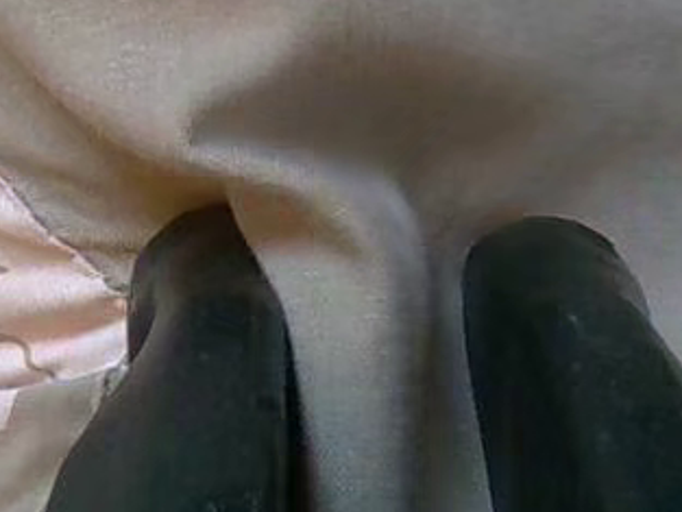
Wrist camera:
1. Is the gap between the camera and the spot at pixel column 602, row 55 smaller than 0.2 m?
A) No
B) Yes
B
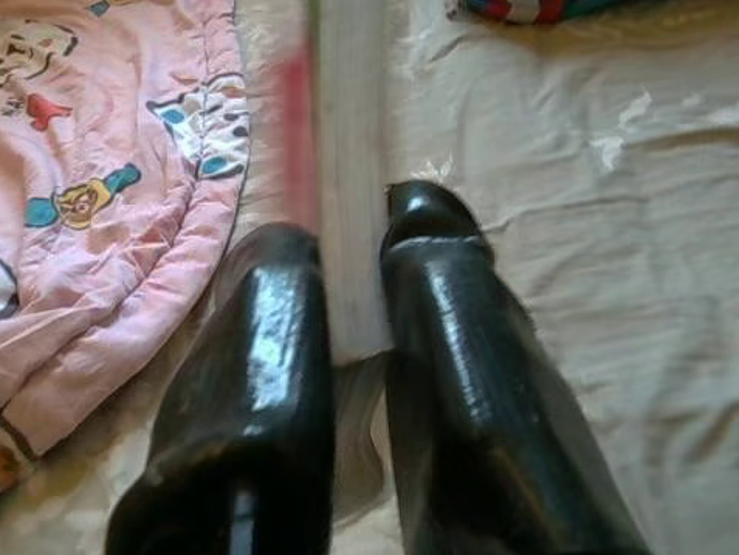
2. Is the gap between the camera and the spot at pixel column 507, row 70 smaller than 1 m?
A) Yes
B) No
A
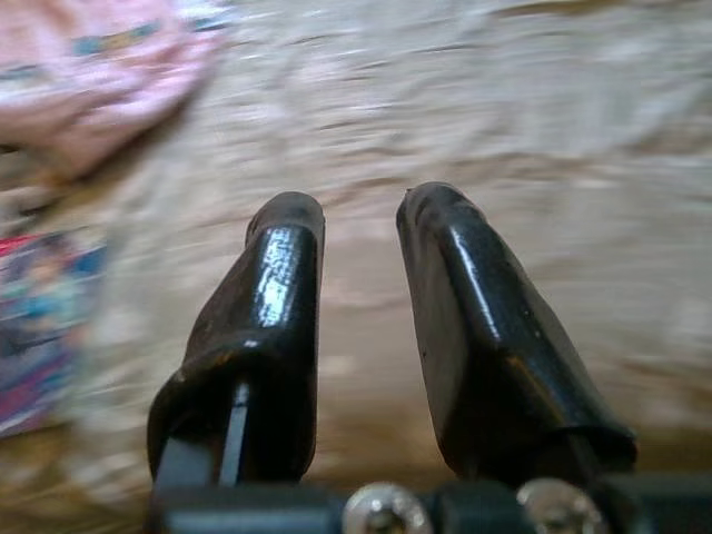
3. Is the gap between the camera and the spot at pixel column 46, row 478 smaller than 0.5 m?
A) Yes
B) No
A
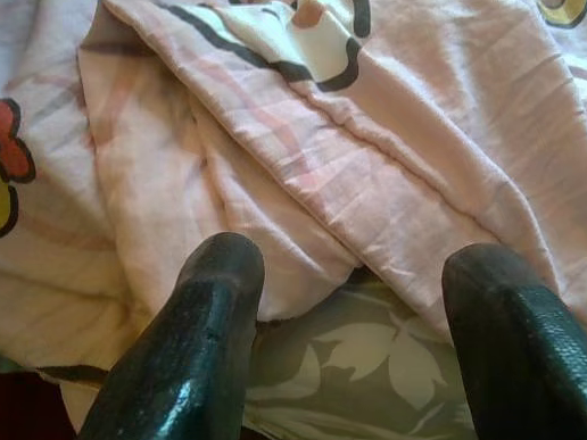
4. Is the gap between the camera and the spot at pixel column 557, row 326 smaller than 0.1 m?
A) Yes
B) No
A
